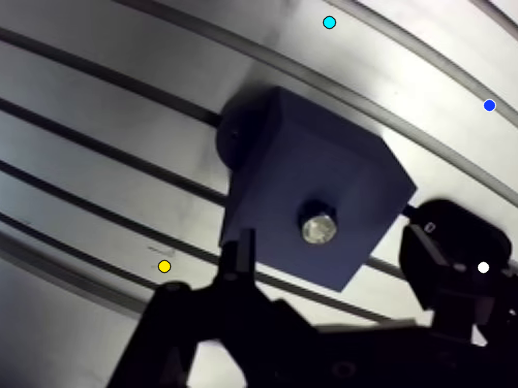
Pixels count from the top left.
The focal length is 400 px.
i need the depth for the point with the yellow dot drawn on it 29.8 cm
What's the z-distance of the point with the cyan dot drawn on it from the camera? 21.1 cm
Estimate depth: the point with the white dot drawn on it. 25.5 cm
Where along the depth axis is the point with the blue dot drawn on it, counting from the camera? 23.1 cm
